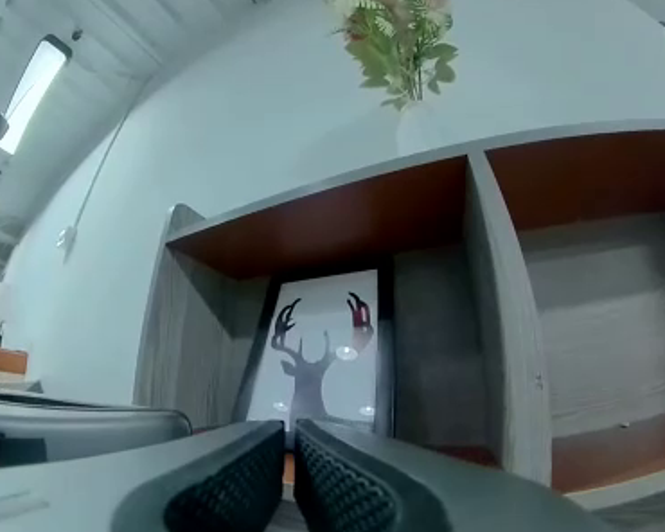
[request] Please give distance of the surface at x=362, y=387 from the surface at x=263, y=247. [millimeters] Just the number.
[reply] 173
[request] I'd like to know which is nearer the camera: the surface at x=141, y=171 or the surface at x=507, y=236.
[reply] surface at x=507, y=236
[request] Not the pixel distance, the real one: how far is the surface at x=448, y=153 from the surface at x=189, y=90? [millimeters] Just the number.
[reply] 1072
